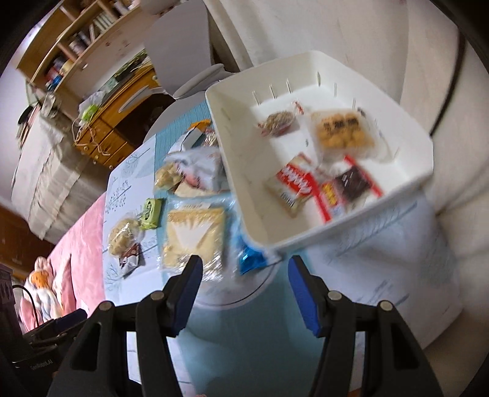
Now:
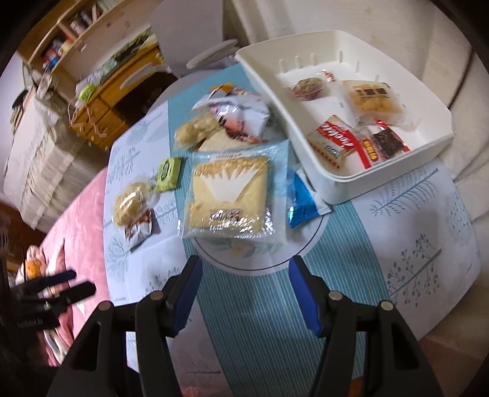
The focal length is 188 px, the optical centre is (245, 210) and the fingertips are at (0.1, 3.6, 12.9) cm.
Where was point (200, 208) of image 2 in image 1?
[172, 249]
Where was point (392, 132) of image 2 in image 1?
[359, 171]
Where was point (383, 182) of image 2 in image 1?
[343, 229]
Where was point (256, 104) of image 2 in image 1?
[207, 162]
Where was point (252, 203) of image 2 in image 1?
[208, 251]
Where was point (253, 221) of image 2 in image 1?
[208, 267]
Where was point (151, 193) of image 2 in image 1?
[138, 229]
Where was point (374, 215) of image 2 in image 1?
[327, 264]
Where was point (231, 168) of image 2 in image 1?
[193, 218]
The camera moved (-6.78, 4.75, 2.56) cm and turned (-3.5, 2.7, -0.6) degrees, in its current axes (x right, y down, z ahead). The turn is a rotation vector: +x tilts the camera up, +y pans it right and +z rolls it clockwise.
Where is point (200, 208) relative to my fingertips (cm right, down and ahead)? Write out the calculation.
Same point in image 1: (172, 249)
Lens distortion: too large to triangulate
Depth ≈ 23.6 cm
Right of the camera = (x − centre x) × depth / focal length = (200 − 245) × 23.6 / 188 = -5.6 cm
Down from the camera = (y − centre y) × depth / focal length = (208 − 210) × 23.6 / 188 = -0.3 cm
From the fingertips = (right, down, depth) − fingertips = (-5.6, -0.3, 23.6) − (0.1, 3.6, 12.9) = (-5.7, -3.9, 10.7) cm
Between the fingers? no
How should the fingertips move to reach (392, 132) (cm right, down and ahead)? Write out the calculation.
Same point in image 1: (359, 171)
Lens distortion: too large to triangulate
Depth ≈ 18.9 cm
Right of the camera ≈ 21.0 cm
Down from the camera ≈ -11.1 cm
From the fingertips = (right, down, depth) − fingertips = (21.0, -11.1, 18.9) − (0.1, 3.6, 12.9) = (20.9, -14.7, 6.0) cm
Between the fingers? no
